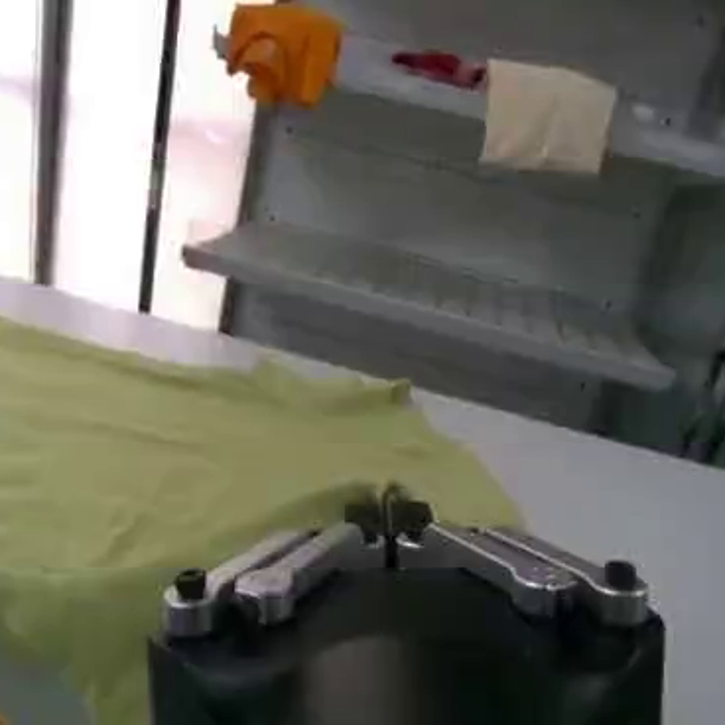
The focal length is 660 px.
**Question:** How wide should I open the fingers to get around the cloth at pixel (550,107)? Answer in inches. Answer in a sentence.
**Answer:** From the image, the width of the cloth at pixel (550,107) is estimated at 7.5 inches.

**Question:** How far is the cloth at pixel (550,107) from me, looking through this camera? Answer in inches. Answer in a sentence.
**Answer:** The depth of the cloth at pixel (550,107) is 40.2 inches.

